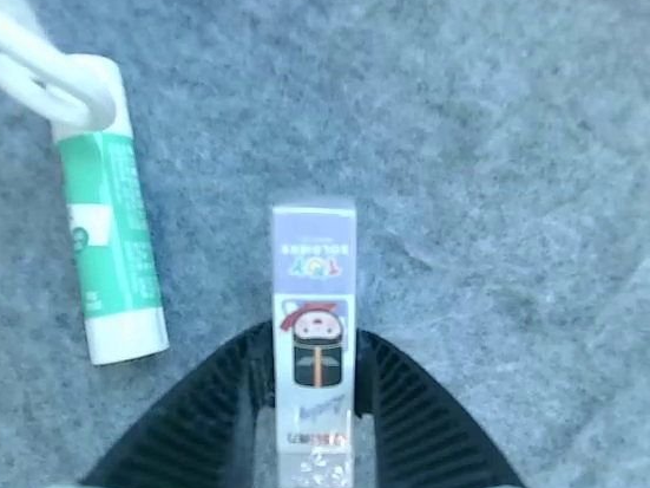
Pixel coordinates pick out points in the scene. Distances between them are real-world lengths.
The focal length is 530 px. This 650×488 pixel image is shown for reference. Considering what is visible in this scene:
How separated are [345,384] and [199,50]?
11.2cm

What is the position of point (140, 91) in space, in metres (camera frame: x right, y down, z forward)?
(-0.058, -0.048, 0.169)

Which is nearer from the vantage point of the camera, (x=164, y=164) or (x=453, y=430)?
(x=453, y=430)

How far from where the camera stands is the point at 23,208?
0.177 metres

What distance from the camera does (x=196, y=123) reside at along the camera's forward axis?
168mm

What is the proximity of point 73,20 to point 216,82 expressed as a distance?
4.8cm

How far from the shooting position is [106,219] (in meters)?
0.153

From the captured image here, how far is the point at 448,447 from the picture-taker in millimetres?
89

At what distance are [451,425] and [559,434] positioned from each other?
0.094 m

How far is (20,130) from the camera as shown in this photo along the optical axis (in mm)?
174

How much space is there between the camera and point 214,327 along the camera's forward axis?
6.89 inches

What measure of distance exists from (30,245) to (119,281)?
47 millimetres

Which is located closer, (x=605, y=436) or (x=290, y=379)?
(x=290, y=379)

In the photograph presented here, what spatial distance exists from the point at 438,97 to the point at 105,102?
93 mm

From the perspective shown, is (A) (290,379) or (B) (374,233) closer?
(A) (290,379)

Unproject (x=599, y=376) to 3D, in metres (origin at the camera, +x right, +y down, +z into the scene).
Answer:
(0.086, 0.041, 0.164)

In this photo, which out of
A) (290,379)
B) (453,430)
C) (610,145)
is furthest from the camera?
(610,145)

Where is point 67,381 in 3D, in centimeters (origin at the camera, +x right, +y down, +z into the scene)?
(-8.6, 4.6, 18.3)

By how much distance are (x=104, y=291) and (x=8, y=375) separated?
63mm

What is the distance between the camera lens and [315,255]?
10.9 centimetres

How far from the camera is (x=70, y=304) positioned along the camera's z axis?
0.180 m

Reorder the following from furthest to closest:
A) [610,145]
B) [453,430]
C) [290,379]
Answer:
[610,145], [290,379], [453,430]

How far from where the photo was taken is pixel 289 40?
162 millimetres
